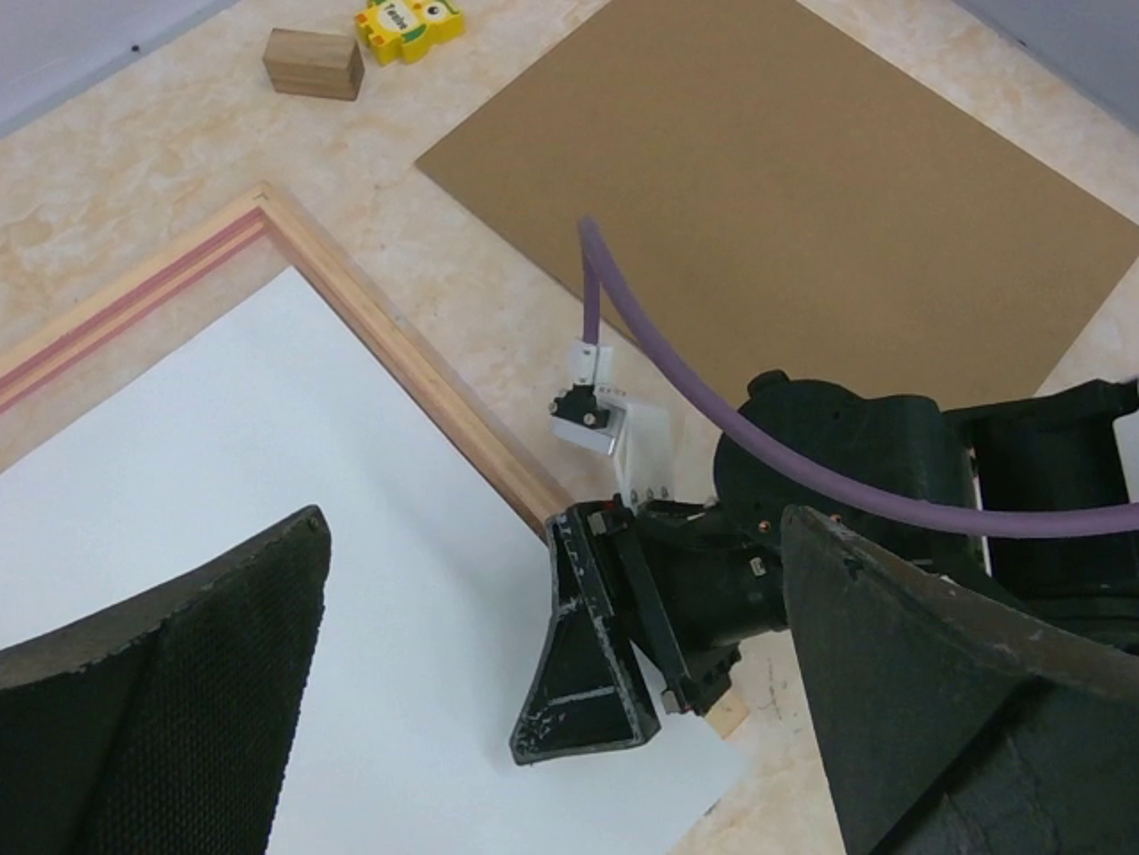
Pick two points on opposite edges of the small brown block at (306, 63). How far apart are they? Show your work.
Real size: about 6.7 cm
Edges: (263, 59), (362, 69)
Size in the image = sqrt((362 - 263)^2 + (69 - 59)^2) = 100 px
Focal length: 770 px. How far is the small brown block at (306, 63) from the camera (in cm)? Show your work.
Distance from the camera = focal length * real size / size in the image = 770 * 6.7 / 100 = 51.6 cm
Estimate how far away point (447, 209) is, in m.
0.52
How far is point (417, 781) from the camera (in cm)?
39.8
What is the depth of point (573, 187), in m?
0.52
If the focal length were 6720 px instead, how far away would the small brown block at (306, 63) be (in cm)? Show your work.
Distance from the camera = focal length * real size / size in the image = 6720 * 6.7 / 100 = 450.2 cm
